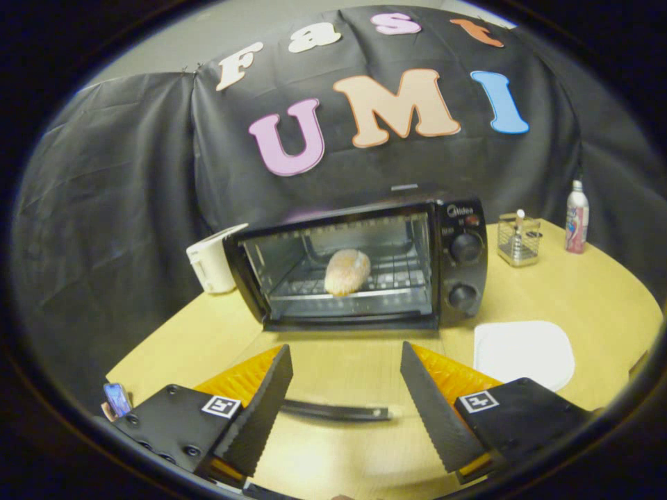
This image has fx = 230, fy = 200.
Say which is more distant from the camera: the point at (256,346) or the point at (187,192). point at (187,192)
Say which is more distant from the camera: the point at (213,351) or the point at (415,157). point at (415,157)
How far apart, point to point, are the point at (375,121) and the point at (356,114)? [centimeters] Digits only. 6.7
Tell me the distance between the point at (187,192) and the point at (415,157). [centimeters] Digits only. 89.4
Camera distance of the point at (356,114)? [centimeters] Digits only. 58.9
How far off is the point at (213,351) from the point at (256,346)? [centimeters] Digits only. 9.5
